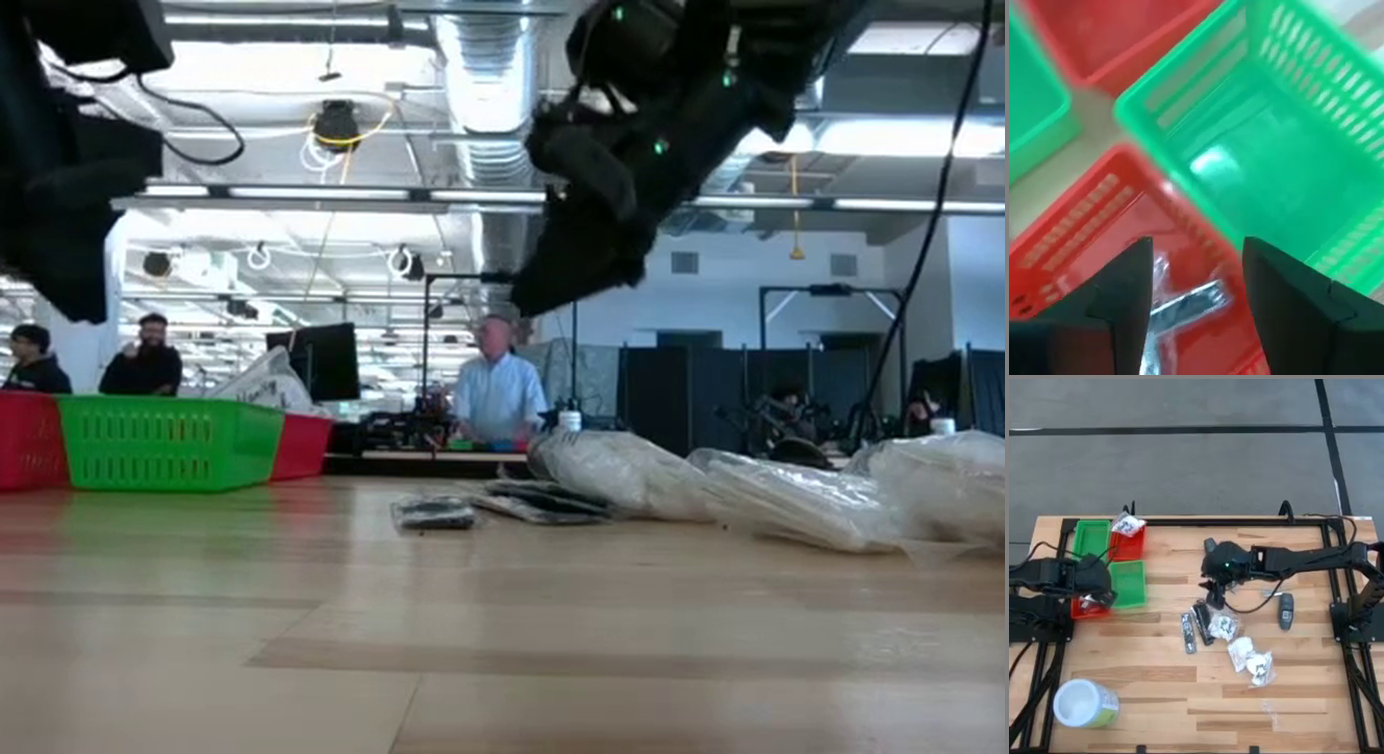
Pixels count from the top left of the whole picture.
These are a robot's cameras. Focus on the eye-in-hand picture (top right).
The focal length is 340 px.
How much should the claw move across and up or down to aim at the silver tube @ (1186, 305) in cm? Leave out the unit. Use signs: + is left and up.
(+0.2, -8.1)

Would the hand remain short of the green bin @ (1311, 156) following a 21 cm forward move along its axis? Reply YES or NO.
NO.

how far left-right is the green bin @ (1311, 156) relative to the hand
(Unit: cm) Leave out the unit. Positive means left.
-8.0

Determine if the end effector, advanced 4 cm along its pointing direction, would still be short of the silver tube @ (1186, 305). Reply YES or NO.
YES.

